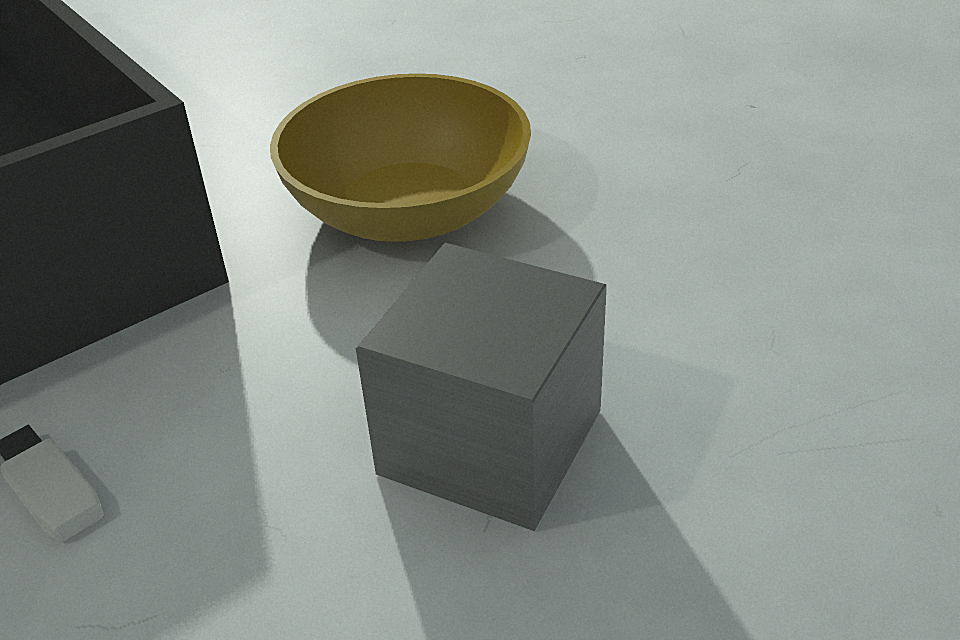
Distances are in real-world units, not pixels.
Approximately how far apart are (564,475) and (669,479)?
1.22 inches

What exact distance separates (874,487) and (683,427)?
0.058m

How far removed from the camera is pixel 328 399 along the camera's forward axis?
1.105 feet

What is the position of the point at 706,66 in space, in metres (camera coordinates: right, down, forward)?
(0.110, -0.123, 0.503)

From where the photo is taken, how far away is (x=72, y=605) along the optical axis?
0.919 feet

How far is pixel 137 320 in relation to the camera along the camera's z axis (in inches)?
14.57

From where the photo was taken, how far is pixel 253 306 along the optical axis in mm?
375

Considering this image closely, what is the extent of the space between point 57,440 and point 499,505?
145mm

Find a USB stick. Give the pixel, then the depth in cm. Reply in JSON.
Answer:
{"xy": [48, 484], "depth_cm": 30.3}

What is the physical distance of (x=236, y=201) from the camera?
0.429 m

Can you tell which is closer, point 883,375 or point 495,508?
point 495,508

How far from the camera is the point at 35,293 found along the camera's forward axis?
1.115 feet

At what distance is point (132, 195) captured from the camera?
34.4cm

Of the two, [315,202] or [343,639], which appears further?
[315,202]

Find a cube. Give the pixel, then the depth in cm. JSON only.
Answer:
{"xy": [485, 381], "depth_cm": 26.5}

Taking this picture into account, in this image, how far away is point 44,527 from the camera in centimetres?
29.5

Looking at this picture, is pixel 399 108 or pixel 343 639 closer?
pixel 343 639

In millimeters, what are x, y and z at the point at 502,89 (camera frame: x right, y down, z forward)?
(11, -110, 493)

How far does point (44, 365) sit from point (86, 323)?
0.020m
